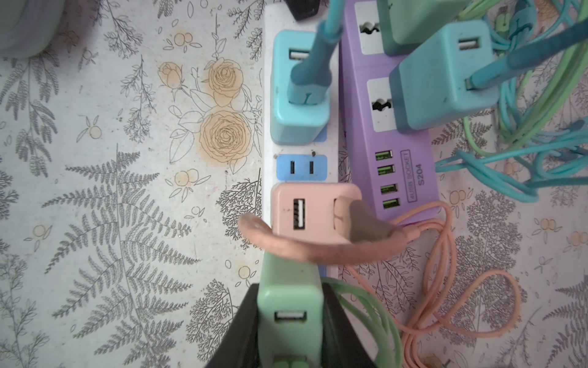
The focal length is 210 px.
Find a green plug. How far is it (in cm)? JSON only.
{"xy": [288, 315], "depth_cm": 7.7}
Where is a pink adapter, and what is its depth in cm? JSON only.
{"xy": [314, 213], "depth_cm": 9.5}
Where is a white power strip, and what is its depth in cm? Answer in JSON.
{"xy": [269, 159], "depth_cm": 13.2}
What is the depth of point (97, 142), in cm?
14.8
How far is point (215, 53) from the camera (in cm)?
15.8
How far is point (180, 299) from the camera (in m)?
0.154
